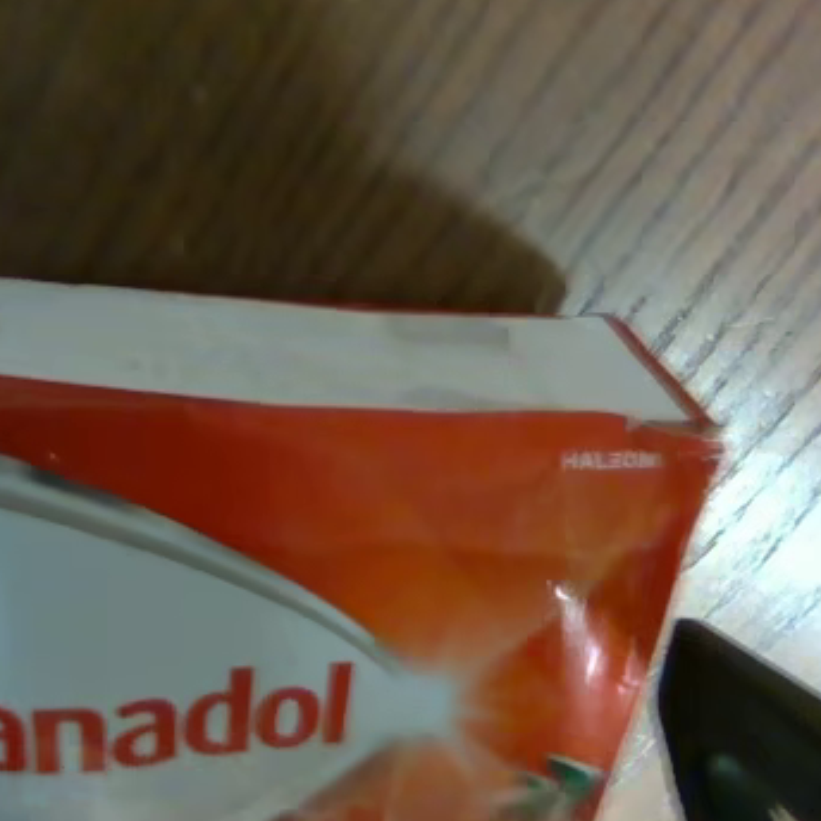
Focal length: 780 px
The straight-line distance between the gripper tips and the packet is 4.3 cm.
